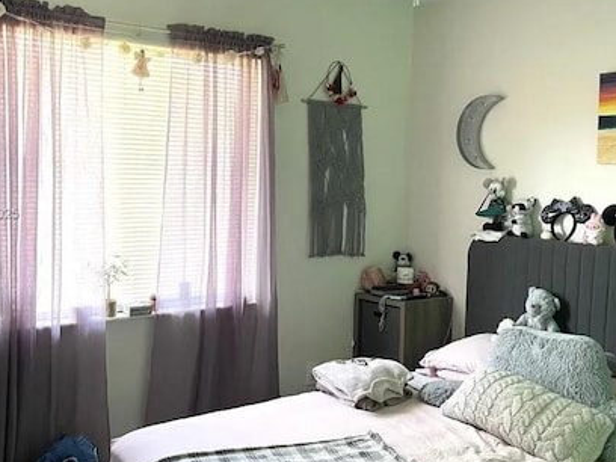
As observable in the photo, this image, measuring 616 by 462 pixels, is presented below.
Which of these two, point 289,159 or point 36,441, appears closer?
point 36,441

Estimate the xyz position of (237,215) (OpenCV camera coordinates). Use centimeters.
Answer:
(-35, -8, 357)

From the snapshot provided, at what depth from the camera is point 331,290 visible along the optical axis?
4.06m

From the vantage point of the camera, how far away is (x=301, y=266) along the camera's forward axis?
155 inches

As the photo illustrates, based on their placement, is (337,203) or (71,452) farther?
(337,203)

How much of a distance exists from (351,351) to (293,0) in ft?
6.58

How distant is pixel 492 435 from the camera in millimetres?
2741

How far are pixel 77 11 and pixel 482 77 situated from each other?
2133mm

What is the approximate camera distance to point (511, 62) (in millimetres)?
3764

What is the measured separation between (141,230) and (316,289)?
3.57 ft

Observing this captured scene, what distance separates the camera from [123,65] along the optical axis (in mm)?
3266

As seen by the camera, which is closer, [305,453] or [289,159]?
[305,453]

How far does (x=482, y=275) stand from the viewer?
3815 millimetres

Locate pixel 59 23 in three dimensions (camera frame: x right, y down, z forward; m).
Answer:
(-1.06, -0.89, 3.02)

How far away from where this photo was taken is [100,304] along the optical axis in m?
3.21

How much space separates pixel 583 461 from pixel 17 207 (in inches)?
93.9

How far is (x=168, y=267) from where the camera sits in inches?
135

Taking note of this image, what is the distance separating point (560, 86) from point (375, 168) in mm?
1132

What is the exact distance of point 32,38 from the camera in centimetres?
297

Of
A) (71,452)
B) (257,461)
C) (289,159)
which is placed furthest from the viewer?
(289,159)

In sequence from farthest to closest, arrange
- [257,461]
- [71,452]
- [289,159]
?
[289,159] > [71,452] > [257,461]

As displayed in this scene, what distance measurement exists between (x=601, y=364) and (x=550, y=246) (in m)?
0.83

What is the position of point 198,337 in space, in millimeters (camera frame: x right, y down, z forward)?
(-537, 522, 3505)
